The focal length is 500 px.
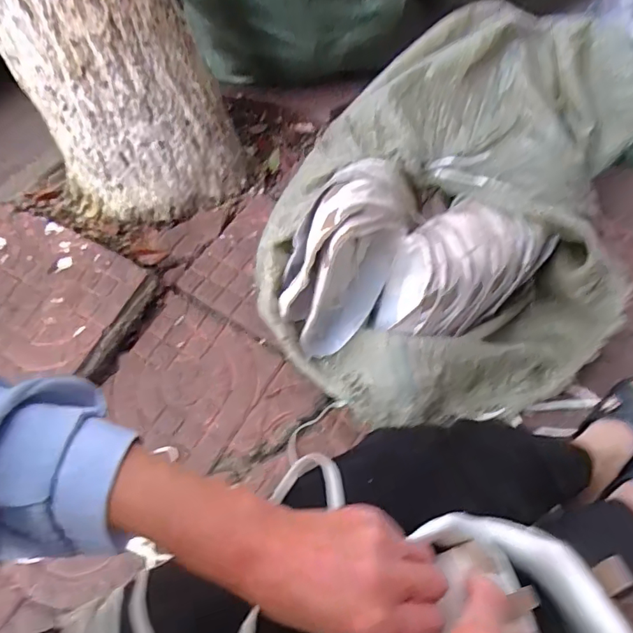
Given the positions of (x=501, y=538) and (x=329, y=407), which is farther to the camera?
(x=329, y=407)

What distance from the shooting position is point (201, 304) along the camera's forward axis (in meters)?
0.890

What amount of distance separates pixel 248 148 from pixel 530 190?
67.0cm

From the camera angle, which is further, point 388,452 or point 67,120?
point 67,120

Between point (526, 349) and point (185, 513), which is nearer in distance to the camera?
point (185, 513)

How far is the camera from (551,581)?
283 millimetres

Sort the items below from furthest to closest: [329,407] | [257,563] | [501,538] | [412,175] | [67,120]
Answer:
[67,120], [329,407], [412,175], [501,538], [257,563]

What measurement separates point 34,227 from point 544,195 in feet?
3.081

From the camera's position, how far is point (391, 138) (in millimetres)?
777

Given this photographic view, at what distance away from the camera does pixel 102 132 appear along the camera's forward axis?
0.873 m

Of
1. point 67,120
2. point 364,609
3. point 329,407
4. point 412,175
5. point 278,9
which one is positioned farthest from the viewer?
point 278,9

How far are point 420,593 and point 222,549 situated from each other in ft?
0.352

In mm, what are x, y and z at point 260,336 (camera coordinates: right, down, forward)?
(-95, 36, 847)

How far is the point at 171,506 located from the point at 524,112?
0.846m

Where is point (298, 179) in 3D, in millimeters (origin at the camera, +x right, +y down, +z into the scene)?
(-29, -220, 815)

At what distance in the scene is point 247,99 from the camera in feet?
4.157

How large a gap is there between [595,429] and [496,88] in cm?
56.4

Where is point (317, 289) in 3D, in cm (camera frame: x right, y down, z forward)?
(0.2, -3.7, 70.7)

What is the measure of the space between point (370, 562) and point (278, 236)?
1.948 ft

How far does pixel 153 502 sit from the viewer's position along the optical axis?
0.270 m

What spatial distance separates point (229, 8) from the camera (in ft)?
3.417

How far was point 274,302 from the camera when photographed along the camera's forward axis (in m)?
0.760

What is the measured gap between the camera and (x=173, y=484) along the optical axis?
27.6cm
